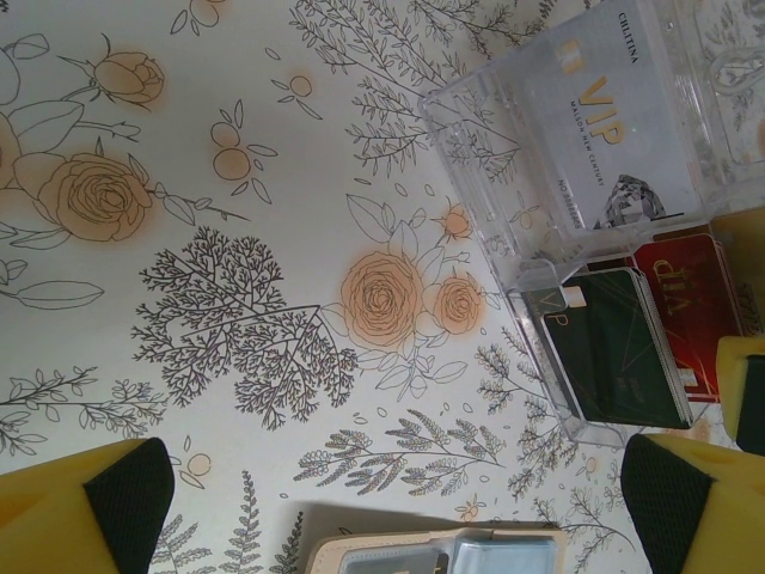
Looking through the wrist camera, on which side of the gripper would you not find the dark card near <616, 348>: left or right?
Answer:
left
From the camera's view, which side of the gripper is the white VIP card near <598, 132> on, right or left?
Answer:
right
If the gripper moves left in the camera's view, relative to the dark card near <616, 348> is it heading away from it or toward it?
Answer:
away from it
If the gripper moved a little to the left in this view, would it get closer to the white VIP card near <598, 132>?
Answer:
no
